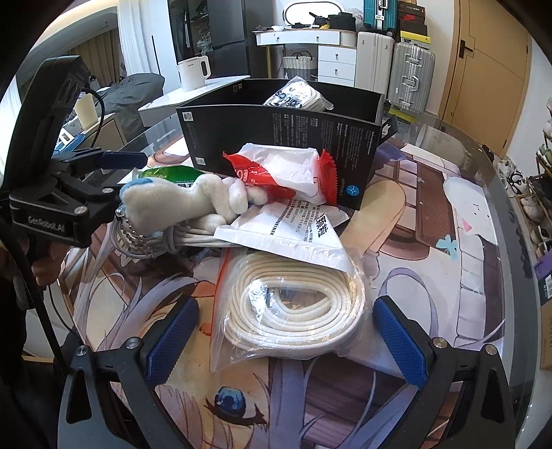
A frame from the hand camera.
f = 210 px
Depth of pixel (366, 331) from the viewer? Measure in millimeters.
107 millimetres

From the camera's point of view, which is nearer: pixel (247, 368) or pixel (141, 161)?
pixel (247, 368)

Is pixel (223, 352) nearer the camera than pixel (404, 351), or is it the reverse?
pixel (404, 351)

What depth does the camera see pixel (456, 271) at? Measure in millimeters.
126 millimetres

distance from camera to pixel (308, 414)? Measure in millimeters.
80 millimetres

